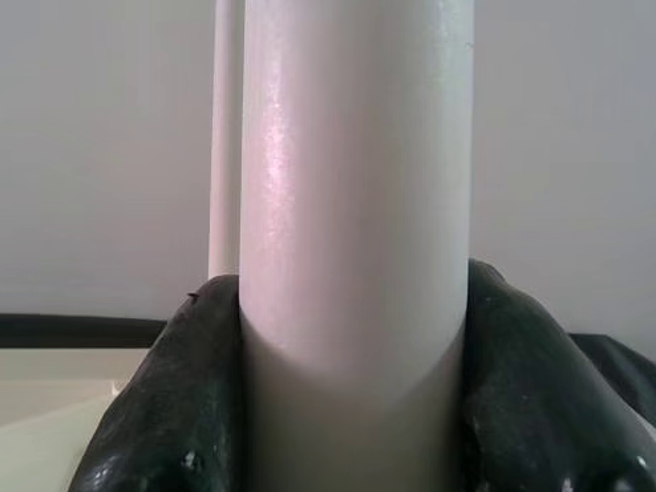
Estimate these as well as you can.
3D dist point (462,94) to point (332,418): 0.044 m
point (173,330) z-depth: 0.071 m
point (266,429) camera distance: 0.071 m
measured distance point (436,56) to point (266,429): 0.052 m
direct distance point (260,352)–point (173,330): 0.012 m
